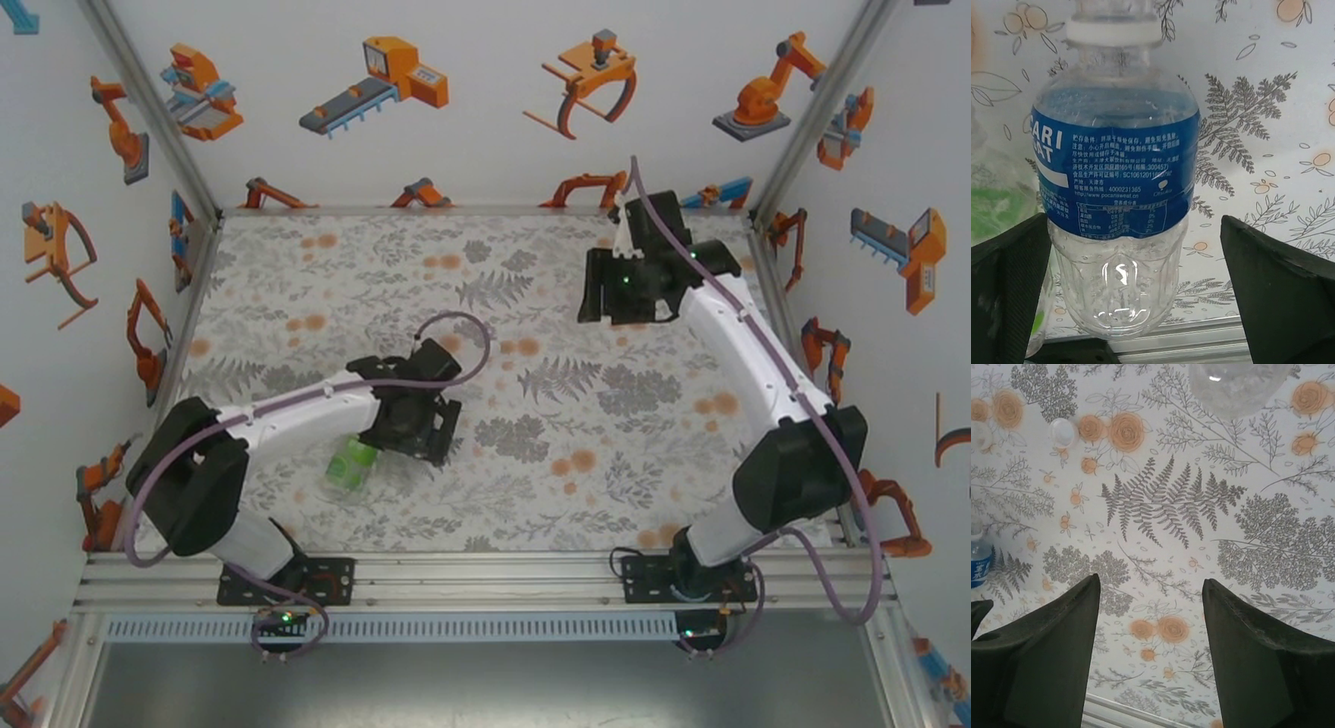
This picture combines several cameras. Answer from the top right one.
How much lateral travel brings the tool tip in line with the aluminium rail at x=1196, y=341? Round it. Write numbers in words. Right six centimetres.
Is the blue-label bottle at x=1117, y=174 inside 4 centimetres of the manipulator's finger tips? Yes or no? No.
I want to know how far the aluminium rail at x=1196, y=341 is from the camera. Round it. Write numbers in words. Twenty-seven centimetres.
